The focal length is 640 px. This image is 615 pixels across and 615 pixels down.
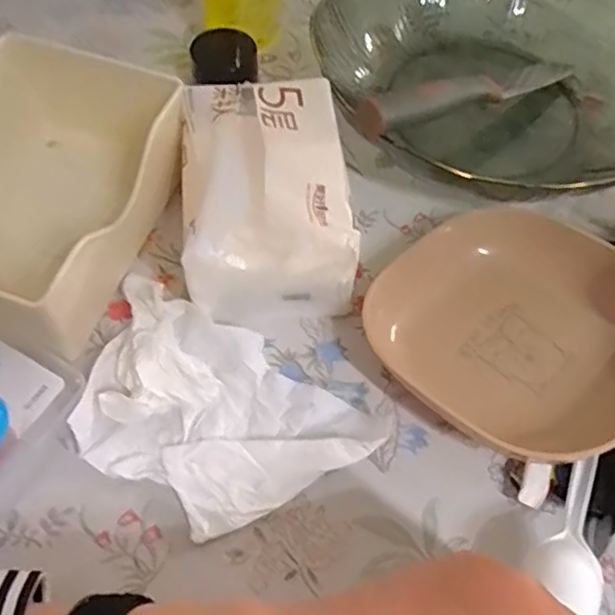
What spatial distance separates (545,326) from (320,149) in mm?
154

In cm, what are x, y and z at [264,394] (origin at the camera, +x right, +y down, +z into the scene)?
(-2.2, 4.5, 33.2)

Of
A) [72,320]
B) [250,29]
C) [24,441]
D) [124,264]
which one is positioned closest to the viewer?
[24,441]

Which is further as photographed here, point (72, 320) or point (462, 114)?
point (462, 114)

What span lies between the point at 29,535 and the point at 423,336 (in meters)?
0.22

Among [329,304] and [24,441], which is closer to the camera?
[24,441]

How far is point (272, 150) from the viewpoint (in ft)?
1.06

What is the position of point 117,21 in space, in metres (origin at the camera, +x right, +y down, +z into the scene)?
(-0.143, -0.215, 0.484)

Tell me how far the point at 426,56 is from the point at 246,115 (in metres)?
0.21

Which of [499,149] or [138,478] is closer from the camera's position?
[138,478]

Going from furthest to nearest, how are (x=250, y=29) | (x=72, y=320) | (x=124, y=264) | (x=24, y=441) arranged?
(x=250, y=29)
(x=124, y=264)
(x=72, y=320)
(x=24, y=441)

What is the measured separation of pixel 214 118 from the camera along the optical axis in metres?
0.33

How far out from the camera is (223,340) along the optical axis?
13.41 inches

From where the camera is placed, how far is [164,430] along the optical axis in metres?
0.32

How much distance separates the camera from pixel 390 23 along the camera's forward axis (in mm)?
462

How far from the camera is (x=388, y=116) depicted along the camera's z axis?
352 millimetres

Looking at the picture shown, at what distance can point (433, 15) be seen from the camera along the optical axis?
0.48 m

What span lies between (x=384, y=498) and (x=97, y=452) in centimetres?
14.1

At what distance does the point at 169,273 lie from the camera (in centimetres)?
37.4

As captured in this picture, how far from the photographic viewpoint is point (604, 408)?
315mm

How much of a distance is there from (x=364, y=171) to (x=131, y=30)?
0.21 meters

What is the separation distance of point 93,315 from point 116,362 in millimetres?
31

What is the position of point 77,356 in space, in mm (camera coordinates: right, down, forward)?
(-121, 26, 337)
